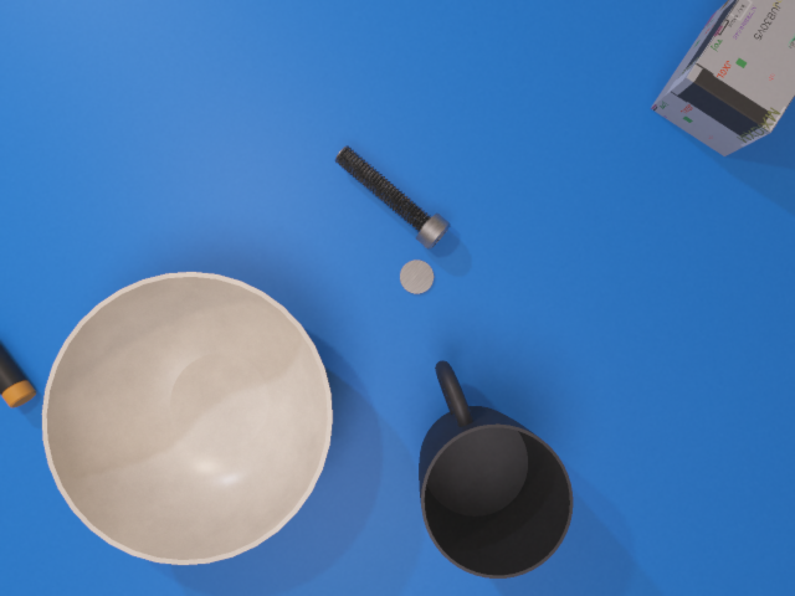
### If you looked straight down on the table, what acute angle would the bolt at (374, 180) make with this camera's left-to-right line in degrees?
41

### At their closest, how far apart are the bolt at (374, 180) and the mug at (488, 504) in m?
0.085

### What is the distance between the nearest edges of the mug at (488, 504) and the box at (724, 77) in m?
0.248

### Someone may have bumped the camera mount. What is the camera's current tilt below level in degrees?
87

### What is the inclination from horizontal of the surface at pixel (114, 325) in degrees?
68

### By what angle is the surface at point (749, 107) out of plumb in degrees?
89

